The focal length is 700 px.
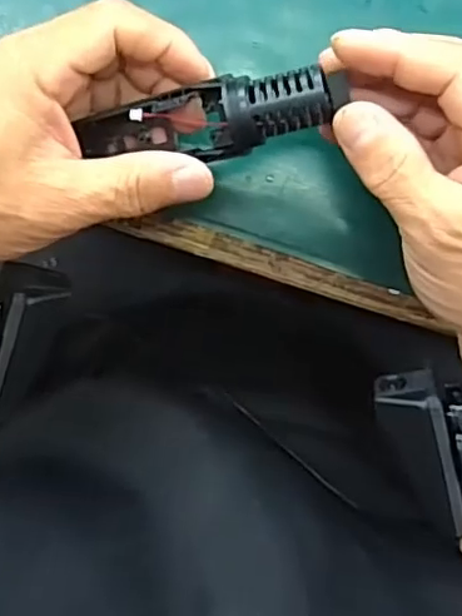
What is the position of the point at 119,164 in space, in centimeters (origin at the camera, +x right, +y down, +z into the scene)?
(-4.2, -5.5, 26.3)

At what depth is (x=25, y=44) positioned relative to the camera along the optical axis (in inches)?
9.59

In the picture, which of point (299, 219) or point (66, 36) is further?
point (299, 219)

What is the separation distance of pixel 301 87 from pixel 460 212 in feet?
0.244

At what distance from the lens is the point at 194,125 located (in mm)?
292

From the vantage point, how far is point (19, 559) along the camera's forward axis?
29.4cm

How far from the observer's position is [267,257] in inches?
13.04

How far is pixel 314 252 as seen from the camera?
0.327 meters

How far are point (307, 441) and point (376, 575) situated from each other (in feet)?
0.290

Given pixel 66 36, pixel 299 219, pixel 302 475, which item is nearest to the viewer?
pixel 66 36

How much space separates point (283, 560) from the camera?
0.289 meters

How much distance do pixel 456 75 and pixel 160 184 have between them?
11.6cm

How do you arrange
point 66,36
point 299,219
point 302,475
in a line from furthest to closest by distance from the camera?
point 302,475 → point 299,219 → point 66,36

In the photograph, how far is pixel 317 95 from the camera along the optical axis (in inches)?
9.79

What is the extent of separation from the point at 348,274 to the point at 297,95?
0.107m

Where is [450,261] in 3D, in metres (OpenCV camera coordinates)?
(0.078, -0.017, 0.241)

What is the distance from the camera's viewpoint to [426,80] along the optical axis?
0.770ft

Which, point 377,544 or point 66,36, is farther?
point 377,544

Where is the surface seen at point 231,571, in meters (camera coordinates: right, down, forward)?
(0.001, 0.099, 0.283)

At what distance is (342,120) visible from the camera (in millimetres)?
251

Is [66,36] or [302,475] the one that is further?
[302,475]

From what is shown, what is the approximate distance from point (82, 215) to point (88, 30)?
2.67 inches

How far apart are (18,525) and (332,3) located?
26.8 centimetres
